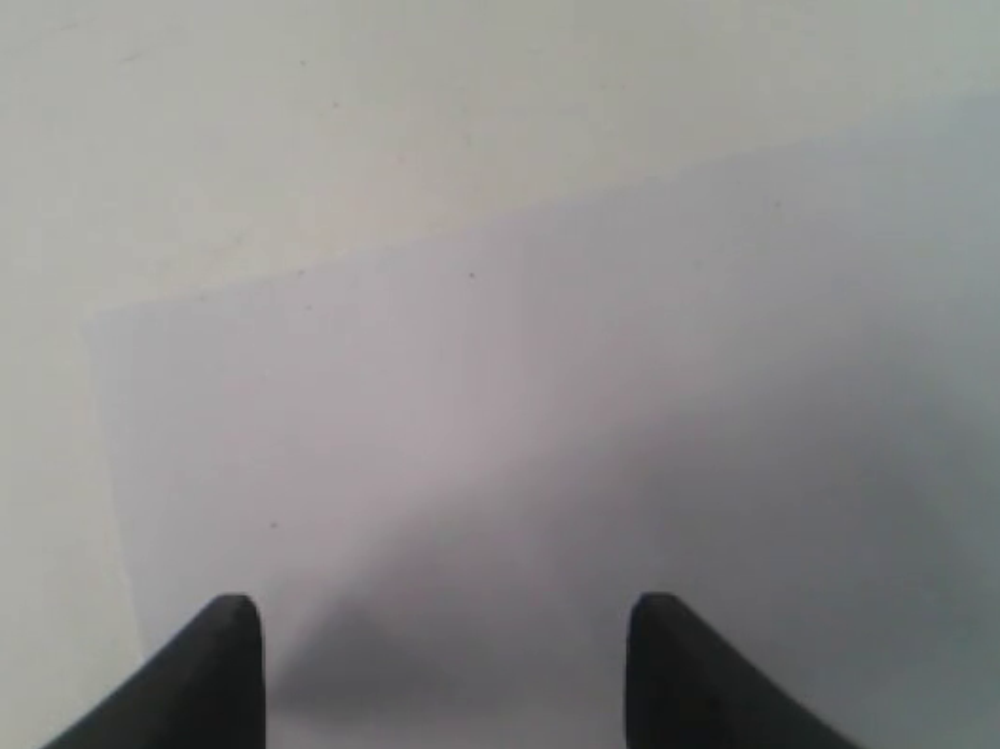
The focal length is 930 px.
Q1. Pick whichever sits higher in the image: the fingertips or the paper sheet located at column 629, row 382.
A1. the paper sheet located at column 629, row 382

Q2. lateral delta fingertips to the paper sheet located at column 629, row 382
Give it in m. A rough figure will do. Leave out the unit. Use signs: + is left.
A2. -0.03

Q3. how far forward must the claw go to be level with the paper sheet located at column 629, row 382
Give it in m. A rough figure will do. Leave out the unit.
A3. 0.04

